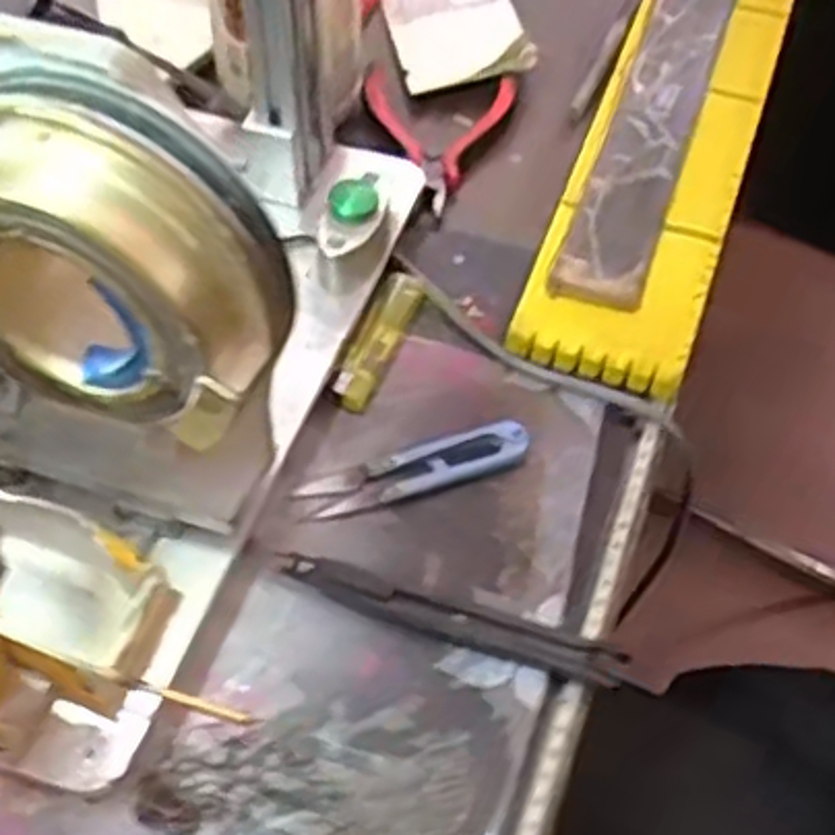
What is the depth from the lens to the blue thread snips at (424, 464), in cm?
49.9
